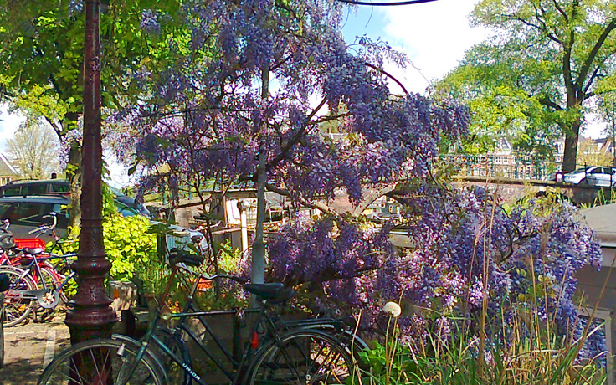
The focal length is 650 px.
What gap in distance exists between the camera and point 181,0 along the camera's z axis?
21.0ft

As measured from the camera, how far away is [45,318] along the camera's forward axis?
9148 millimetres

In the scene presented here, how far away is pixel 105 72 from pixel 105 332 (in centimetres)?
432

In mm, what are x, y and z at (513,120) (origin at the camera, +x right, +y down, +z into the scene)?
(11068, -3900, 35219)

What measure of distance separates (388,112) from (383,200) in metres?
1.13

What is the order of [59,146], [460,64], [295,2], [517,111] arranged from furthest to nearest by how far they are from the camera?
[460,64] > [517,111] > [59,146] > [295,2]

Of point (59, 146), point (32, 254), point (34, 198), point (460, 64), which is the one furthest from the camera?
point (460, 64)

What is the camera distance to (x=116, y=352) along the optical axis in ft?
12.8

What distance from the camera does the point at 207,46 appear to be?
5.89 metres

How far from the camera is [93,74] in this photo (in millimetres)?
3928

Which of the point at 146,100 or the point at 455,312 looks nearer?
the point at 455,312

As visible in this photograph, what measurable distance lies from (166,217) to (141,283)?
1.53m

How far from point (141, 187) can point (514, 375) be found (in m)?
4.35

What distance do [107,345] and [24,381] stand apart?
2802mm

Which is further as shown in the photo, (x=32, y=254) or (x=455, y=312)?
(x=32, y=254)

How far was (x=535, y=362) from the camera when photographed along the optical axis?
269 cm

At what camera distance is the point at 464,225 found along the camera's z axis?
4.82m

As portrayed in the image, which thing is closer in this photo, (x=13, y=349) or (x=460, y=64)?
(x=13, y=349)

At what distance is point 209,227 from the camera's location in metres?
6.18

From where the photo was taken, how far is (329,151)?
17.5ft

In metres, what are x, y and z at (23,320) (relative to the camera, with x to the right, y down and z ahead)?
(-3.83, 1.73, 8.82)

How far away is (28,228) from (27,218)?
249mm

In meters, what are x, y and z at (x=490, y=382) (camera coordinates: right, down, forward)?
(0.73, 0.77, 2.63)
